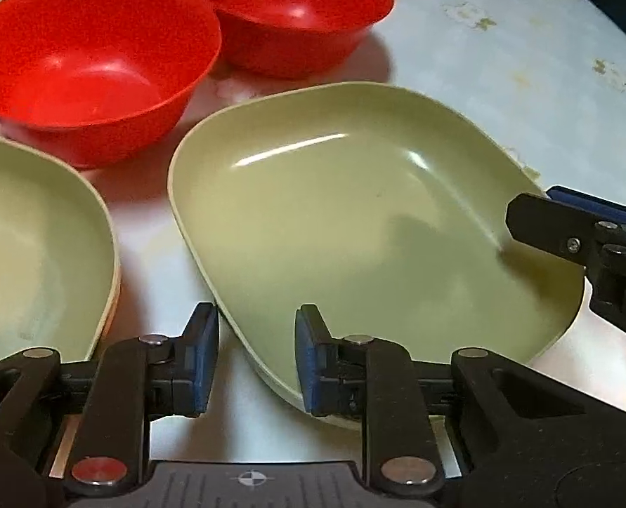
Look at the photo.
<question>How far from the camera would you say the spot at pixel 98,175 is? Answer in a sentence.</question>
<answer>The z-distance from the camera to the spot at pixel 98,175 is 20.0 centimeters.</answer>
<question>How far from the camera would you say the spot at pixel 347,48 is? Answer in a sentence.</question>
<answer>The z-distance from the camera to the spot at pixel 347,48 is 23.4 centimeters.</answer>
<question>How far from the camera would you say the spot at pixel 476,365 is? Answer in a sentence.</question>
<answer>The z-distance from the camera to the spot at pixel 476,365 is 9.2 centimeters.</answer>
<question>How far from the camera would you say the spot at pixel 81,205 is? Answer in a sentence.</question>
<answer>The z-distance from the camera to the spot at pixel 81,205 is 16.1 centimeters.</answer>
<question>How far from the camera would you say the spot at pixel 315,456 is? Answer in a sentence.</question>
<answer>The z-distance from the camera to the spot at pixel 315,456 is 16.2 centimeters.</answer>
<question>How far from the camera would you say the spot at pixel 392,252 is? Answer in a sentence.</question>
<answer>The z-distance from the camera to the spot at pixel 392,252 is 20.0 centimeters.</answer>
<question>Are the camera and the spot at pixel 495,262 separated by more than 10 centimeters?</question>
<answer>yes</answer>
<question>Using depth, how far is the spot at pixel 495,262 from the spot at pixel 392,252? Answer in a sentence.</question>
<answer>The distance of the spot at pixel 495,262 from the spot at pixel 392,252 is about 4.4 centimeters.</answer>
